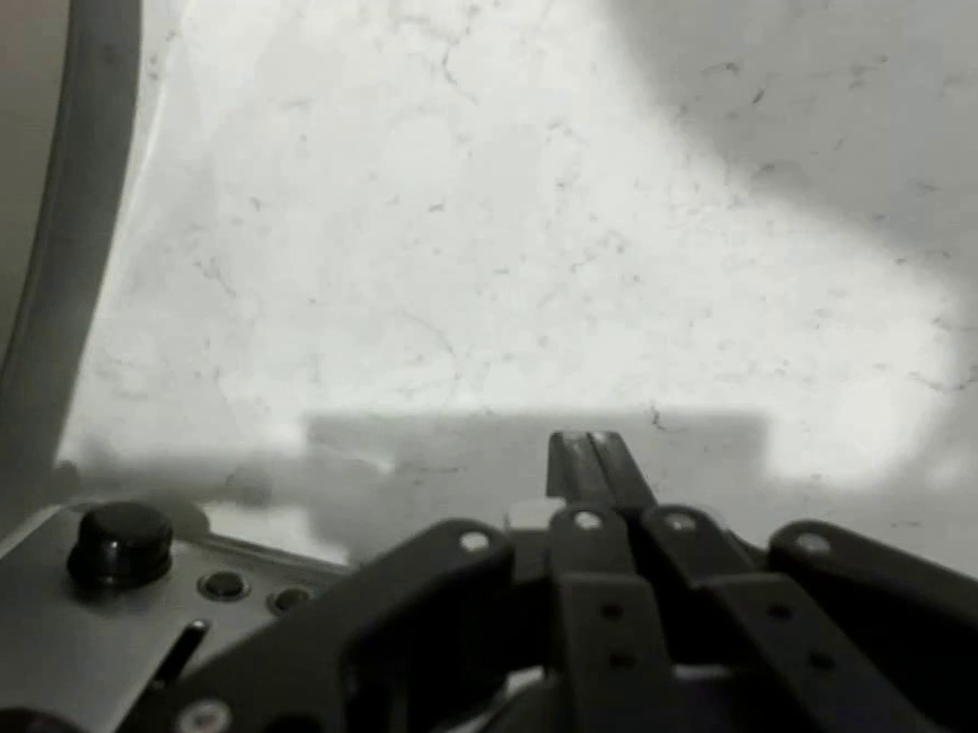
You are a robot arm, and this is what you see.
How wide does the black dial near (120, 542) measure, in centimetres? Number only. 2.9
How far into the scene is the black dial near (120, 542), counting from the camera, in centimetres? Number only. 23.7
